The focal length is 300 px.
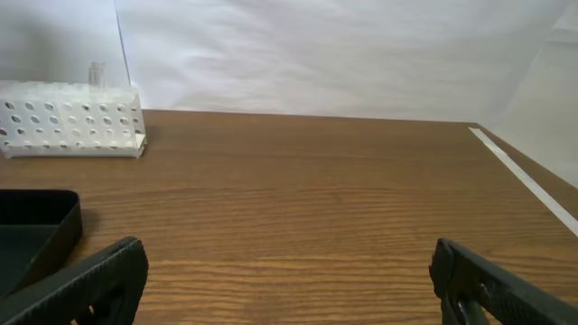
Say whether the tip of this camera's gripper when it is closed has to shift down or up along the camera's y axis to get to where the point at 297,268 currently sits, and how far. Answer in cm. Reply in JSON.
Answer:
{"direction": "down", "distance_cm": 7.6}

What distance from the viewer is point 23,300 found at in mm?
60

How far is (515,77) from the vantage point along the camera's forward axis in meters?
0.653

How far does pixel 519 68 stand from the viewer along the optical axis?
25.28 inches

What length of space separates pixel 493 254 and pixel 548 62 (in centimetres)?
54.0

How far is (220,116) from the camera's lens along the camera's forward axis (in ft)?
1.970

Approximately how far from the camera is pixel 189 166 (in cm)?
44.2

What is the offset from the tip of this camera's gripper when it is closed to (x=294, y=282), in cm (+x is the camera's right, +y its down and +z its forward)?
(0.7, 8.5, 19.2)

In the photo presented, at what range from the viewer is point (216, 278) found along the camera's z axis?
28.6 centimetres

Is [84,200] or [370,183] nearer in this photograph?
[84,200]

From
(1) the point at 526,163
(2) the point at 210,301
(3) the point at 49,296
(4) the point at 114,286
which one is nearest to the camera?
(3) the point at 49,296

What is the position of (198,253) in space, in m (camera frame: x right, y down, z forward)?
(-0.094, 0.092, 0.309)

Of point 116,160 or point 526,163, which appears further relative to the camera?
point 526,163

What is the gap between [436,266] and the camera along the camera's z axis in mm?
96

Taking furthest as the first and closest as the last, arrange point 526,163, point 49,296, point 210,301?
point 526,163 → point 210,301 → point 49,296

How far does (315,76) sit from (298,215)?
333mm

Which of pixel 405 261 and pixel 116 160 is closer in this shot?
pixel 405 261

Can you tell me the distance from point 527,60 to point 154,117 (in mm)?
791

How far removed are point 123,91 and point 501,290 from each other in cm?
48.9

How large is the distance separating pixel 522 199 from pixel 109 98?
63.2cm

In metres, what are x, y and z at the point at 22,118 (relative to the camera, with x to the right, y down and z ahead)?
(-0.364, -0.064, 0.403)

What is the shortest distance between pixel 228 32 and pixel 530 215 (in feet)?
1.870

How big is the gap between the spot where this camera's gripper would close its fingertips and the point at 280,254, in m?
0.230

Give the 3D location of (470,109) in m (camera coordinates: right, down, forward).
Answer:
(0.427, -0.130, 0.685)

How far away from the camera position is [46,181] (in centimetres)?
38.3

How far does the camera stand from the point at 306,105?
632mm

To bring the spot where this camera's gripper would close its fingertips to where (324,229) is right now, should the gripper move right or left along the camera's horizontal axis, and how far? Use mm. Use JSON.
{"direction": "right", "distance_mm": 45}
